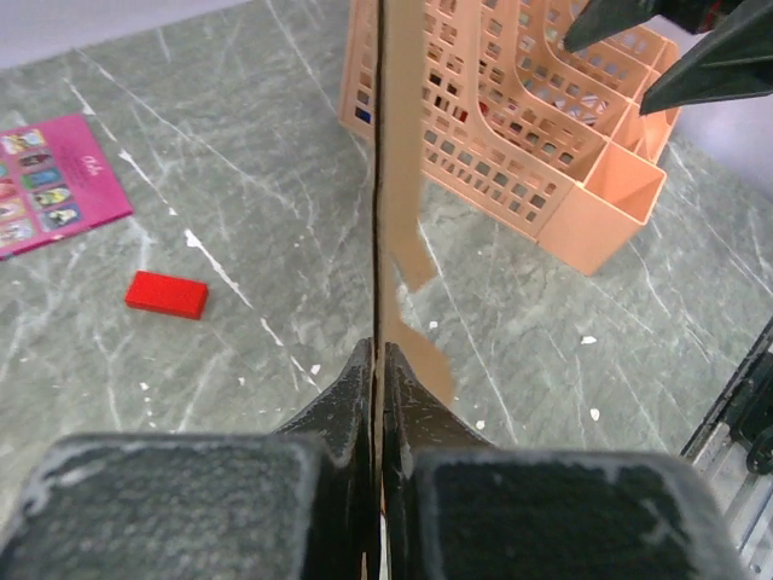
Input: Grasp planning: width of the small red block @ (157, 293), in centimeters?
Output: Just about 3 centimeters.
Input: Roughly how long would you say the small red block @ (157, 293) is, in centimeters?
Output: Roughly 6 centimeters at its longest.
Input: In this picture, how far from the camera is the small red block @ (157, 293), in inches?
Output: Estimated at 15 inches.
